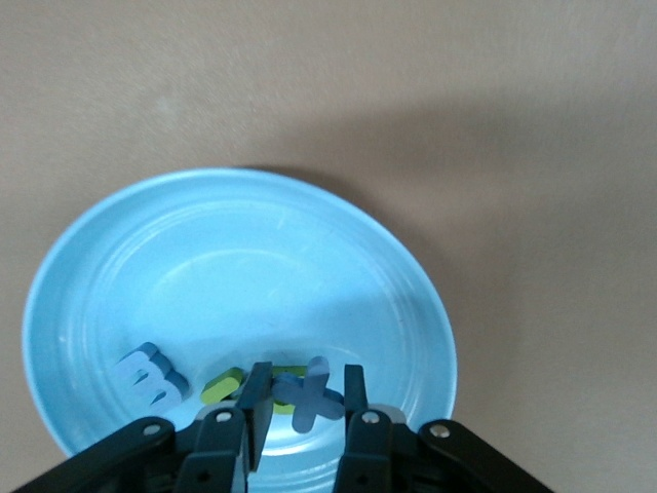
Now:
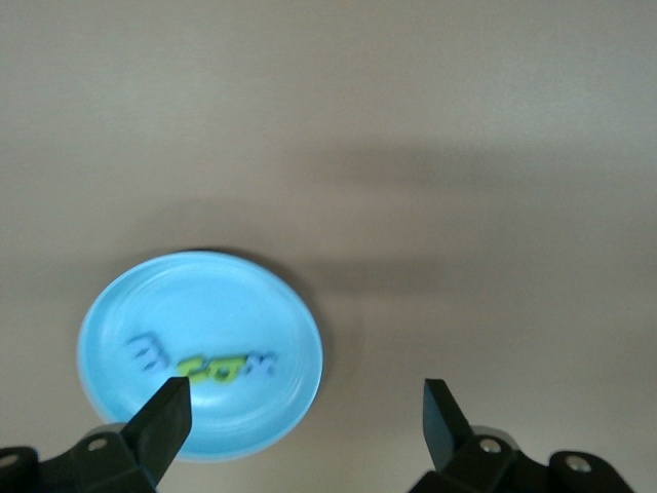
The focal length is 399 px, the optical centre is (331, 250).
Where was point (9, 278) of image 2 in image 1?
out of view
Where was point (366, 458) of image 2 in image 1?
out of view
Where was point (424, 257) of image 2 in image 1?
[631, 109]
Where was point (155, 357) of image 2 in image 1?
[163, 383]
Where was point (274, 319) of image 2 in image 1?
[349, 288]
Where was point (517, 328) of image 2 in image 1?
out of view
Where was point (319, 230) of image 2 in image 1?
[404, 96]
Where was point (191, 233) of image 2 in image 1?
[172, 153]
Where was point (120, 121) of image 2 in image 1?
out of view
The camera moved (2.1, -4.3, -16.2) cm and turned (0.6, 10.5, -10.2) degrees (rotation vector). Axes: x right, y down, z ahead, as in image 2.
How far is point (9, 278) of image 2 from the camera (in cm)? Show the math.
Same point in image 1: out of view, so can't triangulate
Depth by eye ~ 32.3 cm
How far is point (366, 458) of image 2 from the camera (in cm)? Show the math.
Same point in image 1: out of view, so can't triangulate
Depth by eye ~ 41.2 cm
